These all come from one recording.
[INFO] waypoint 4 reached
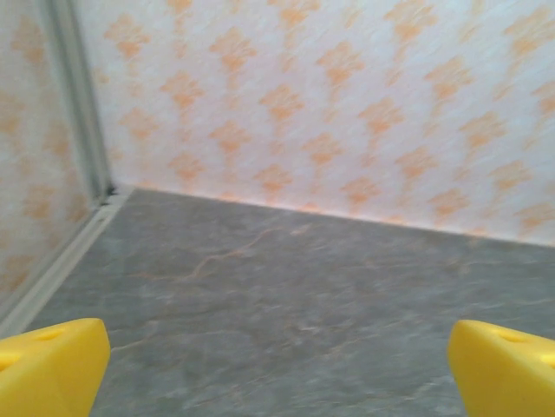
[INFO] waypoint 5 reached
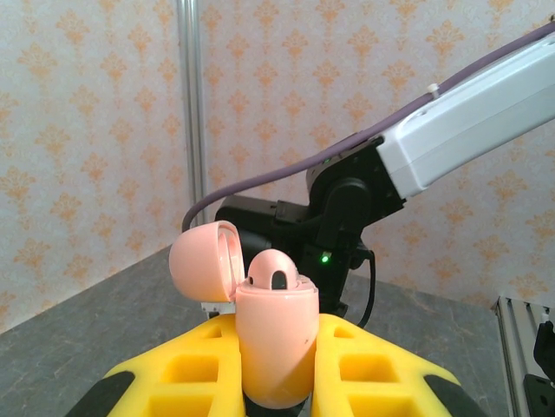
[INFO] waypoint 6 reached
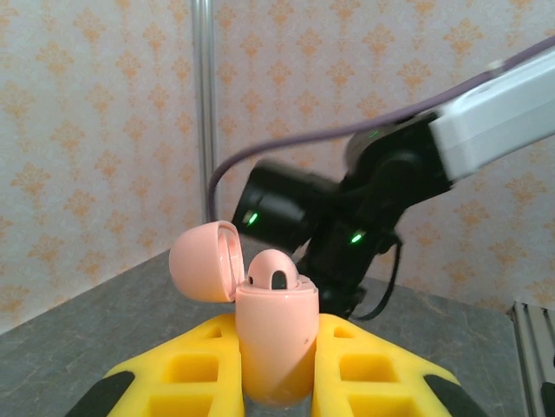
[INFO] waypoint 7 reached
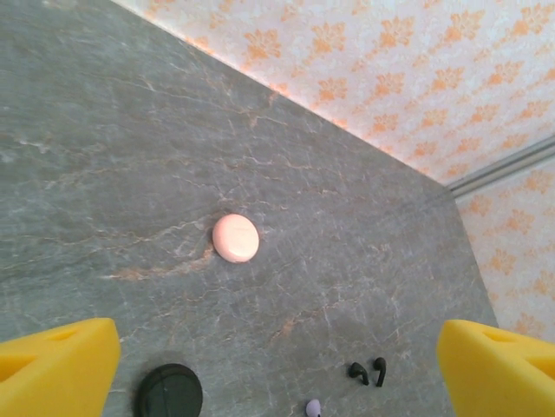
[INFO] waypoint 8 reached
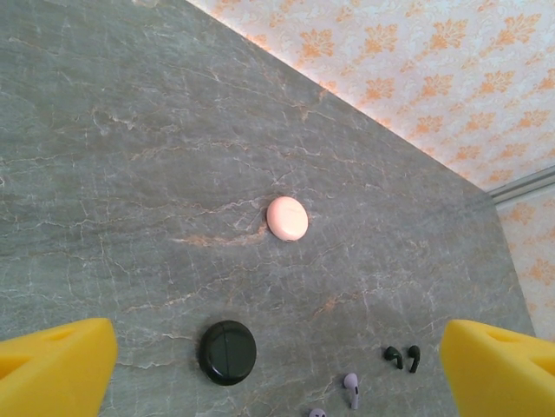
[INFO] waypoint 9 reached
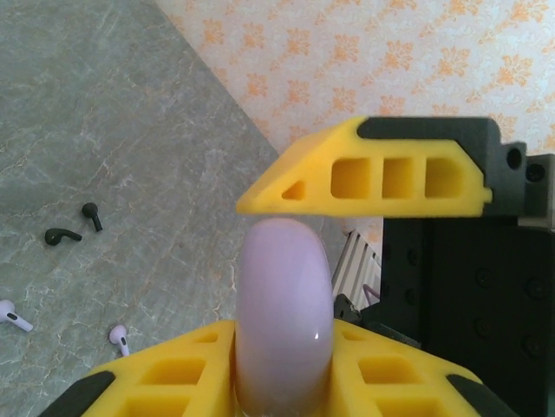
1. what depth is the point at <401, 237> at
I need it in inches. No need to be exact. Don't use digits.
Six inches.
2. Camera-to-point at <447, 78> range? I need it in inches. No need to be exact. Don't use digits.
Twenty-three inches.
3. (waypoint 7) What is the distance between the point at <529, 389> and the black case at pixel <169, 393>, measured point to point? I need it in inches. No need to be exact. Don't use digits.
Nine inches.
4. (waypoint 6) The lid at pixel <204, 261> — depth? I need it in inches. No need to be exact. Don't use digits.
Three inches.
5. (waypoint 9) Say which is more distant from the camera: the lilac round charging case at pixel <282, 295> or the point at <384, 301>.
The point at <384, 301>.
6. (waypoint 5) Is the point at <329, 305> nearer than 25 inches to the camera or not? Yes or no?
Yes.
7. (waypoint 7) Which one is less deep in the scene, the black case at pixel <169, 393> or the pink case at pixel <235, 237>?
The black case.
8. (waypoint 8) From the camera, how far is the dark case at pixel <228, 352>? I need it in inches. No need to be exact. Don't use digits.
Eleven inches.
